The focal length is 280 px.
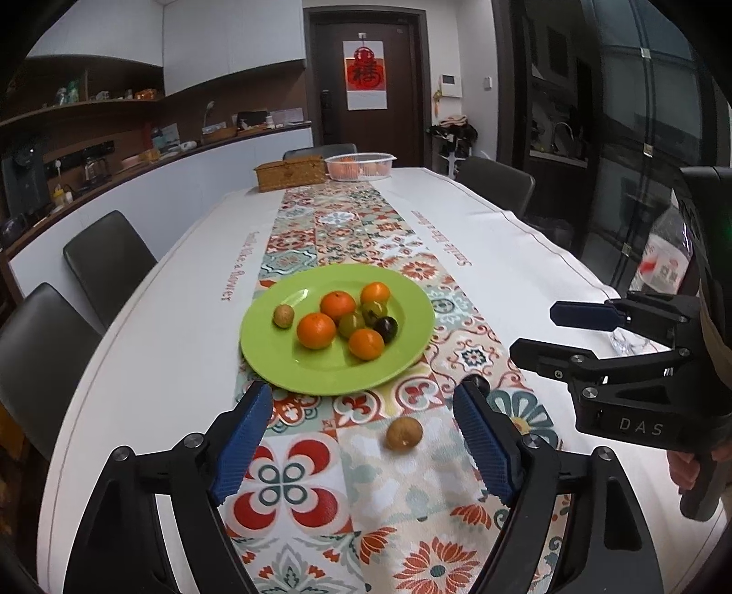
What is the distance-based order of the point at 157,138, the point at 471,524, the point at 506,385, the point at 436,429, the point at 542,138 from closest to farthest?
1. the point at 471,524
2. the point at 436,429
3. the point at 506,385
4. the point at 157,138
5. the point at 542,138

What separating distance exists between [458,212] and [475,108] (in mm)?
1786

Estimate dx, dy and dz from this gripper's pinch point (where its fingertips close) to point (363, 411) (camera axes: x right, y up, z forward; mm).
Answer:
(1, -55, 107)

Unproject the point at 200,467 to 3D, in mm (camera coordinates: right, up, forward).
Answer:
(-49, -47, 64)

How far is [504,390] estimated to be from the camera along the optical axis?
9.44 inches

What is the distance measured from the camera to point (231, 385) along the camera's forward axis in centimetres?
26.4

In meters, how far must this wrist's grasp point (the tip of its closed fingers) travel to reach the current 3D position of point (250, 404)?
0.054

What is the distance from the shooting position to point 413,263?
43.5cm

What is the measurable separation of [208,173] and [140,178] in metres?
0.703

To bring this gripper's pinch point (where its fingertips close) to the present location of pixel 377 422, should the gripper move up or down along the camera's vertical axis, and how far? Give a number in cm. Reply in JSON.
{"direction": "down", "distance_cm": 6.2}

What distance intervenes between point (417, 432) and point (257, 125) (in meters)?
2.145

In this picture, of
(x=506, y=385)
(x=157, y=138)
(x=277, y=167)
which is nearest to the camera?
(x=506, y=385)

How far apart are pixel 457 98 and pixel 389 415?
8.316 feet

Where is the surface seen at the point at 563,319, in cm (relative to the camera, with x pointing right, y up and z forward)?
(14.4, -0.6, 16.4)

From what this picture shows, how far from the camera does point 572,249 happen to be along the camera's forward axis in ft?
4.040

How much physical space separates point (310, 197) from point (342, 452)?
76.3cm

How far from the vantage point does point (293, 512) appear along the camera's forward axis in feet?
0.545

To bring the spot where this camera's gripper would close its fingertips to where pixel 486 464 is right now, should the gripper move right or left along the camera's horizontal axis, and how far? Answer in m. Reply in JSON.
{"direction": "right", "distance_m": 0.041}

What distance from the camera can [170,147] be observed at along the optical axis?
1.540 meters

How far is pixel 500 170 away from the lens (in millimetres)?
686

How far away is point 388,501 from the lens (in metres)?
0.172

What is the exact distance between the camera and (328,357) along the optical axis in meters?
0.284

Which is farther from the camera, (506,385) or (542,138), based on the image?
(542,138)

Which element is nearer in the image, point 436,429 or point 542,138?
point 436,429

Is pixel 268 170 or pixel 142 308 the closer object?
pixel 142 308

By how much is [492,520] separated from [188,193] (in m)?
2.040

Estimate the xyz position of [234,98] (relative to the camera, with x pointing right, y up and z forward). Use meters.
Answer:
(-0.961, 1.594, 1.495)
